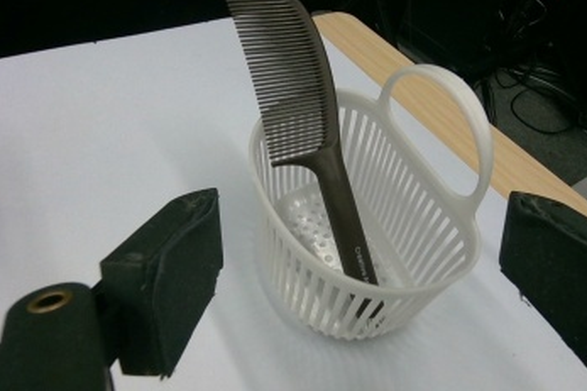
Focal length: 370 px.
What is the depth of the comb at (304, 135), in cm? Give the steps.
Physical size: about 4.4 cm
Edge pixels: (267, 145), (339, 126)
Apparent size = sqrt((339 - 267)^2 + (145 - 126)^2) = 74 px
Depth = focal length * physical size / apparent size = 370 * 4.4 / 74 = 22.0 cm
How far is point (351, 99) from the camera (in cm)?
23.7
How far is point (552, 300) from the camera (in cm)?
7.8
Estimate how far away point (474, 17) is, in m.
1.405
